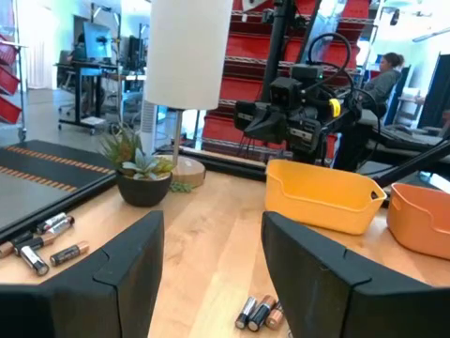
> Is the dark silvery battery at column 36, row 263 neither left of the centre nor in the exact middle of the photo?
No.
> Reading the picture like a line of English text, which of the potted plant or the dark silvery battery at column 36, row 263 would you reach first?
The dark silvery battery.
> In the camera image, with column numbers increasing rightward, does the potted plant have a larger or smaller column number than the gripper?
Smaller.
